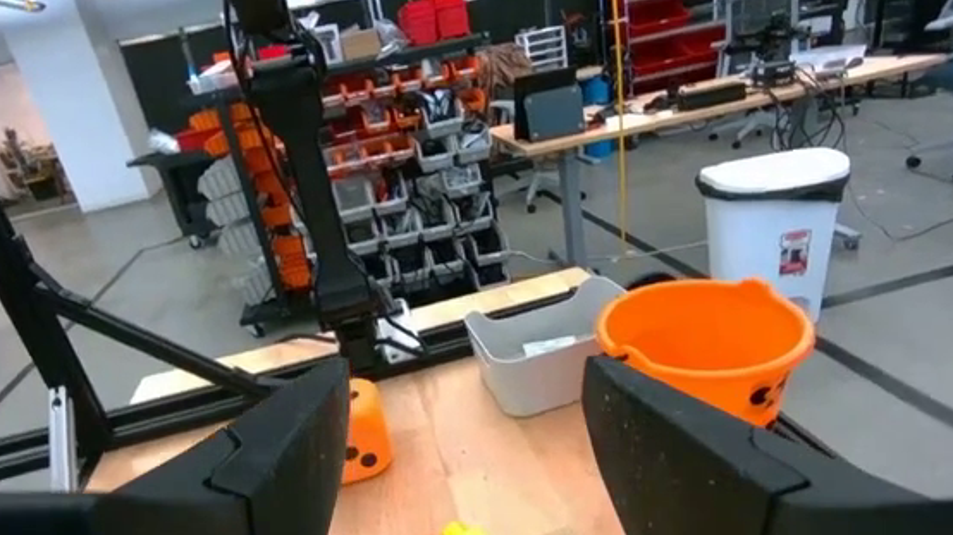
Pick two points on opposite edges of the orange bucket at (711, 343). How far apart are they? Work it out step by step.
Physical size ≈ 16.1 cm
Opposite edges: (628, 292), (793, 369)
Size in the image = √((793 - 628)² + (369 - 292)²) = 182 px
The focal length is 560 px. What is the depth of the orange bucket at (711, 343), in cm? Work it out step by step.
Distance = focal length · physical size / size in the image = 560 · 16.1 / 182 = 49.5 cm
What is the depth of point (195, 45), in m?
4.24
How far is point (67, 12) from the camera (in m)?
4.51
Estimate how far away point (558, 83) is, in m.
2.19
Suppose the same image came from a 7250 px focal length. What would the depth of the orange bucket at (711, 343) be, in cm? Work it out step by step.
Distance = focal length · physical size / size in the image = 7250 · 16.1 / 182 = 641.3 cm
